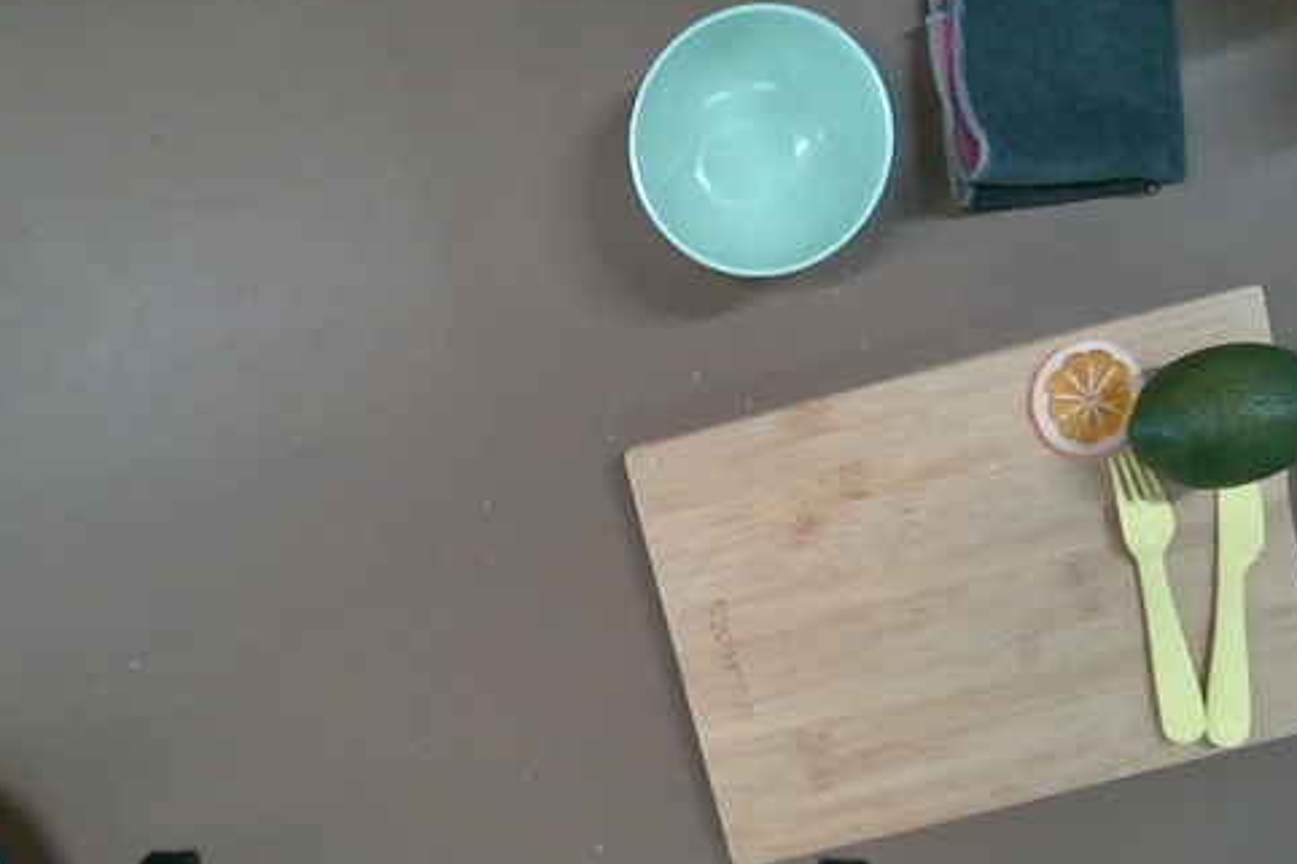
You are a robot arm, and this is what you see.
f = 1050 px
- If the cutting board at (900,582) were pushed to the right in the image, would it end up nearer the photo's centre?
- no
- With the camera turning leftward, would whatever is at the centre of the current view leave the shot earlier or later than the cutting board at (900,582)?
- later
